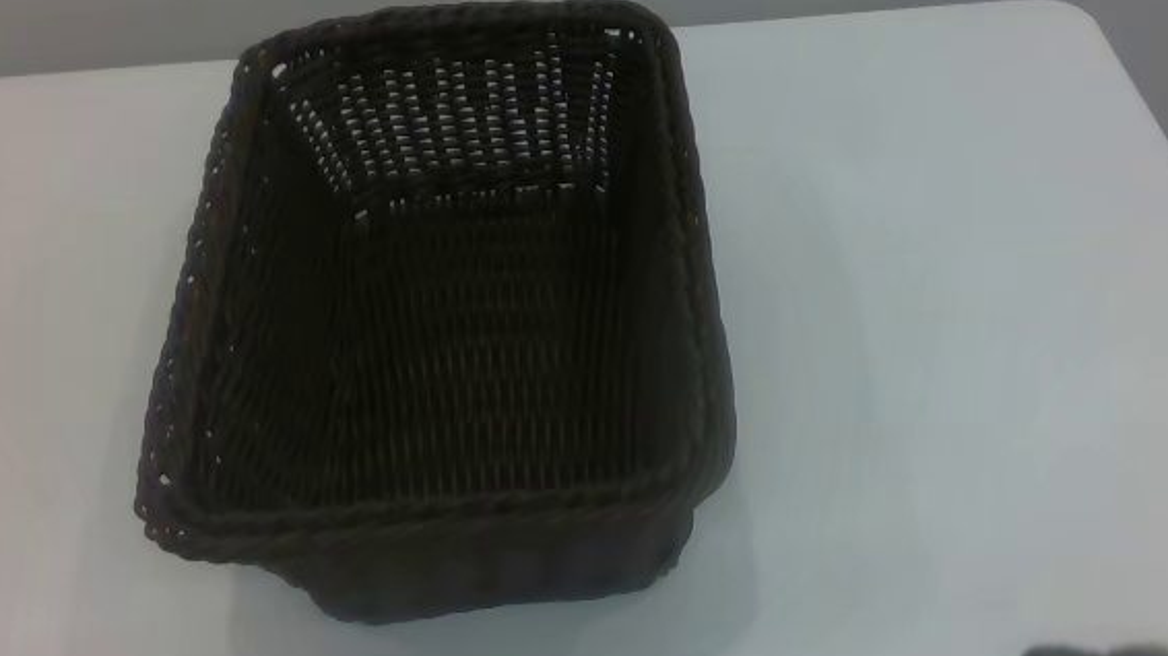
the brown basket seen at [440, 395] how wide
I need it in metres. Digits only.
0.199

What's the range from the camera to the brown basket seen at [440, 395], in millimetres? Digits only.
537

